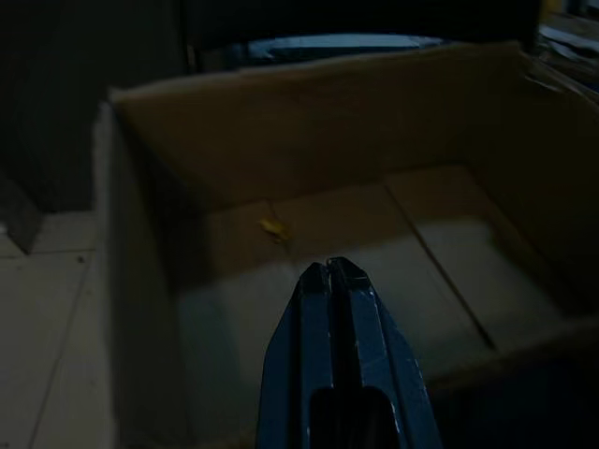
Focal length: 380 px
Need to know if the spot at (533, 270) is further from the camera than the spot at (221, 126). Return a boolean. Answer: True
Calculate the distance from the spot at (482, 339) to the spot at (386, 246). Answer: 13.1 centimetres.
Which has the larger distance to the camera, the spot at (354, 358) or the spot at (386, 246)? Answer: The spot at (386, 246).
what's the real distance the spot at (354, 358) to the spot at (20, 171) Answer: 102.2 centimetres.
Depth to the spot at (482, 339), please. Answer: 36.5 centimetres.
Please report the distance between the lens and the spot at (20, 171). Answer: 84.7 centimetres.
